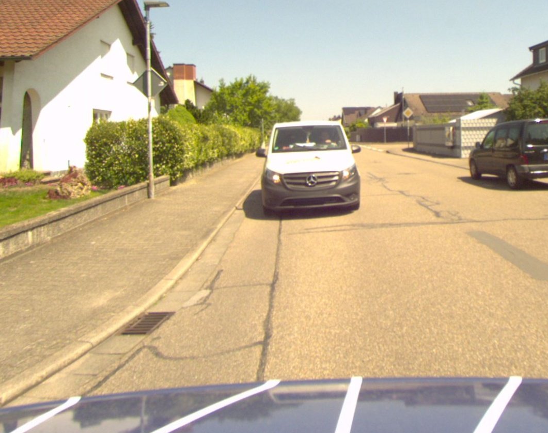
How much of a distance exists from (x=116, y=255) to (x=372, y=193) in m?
6.87

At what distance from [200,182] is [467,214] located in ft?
32.1

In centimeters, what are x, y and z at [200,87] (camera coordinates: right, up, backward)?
(-766, 1432, -5235)

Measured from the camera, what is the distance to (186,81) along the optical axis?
5077 centimetres

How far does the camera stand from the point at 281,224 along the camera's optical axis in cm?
915

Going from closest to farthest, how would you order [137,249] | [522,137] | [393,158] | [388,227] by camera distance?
[137,249] < [388,227] < [522,137] < [393,158]

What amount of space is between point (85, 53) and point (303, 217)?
12867 mm

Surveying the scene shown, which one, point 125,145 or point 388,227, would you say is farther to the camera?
point 125,145

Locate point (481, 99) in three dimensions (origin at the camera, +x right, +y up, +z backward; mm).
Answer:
(24345, 13443, -50344)

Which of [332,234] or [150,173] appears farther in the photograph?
[150,173]

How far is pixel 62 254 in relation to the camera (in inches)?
298

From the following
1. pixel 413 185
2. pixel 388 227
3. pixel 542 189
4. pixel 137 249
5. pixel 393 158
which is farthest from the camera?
pixel 393 158

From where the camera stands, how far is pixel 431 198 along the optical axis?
37.1ft

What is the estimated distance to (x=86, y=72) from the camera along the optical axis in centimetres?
1792

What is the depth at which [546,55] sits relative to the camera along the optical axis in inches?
1246

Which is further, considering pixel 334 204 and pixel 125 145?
pixel 125 145

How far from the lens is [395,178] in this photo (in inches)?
641

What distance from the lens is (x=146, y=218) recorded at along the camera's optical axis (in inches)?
404

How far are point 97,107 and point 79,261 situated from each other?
1335cm

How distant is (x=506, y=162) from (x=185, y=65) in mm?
44550

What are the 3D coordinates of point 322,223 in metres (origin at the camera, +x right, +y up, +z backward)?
(0.97, -0.11, -8.80)

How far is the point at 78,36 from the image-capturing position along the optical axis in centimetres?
1577

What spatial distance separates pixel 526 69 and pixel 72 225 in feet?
125
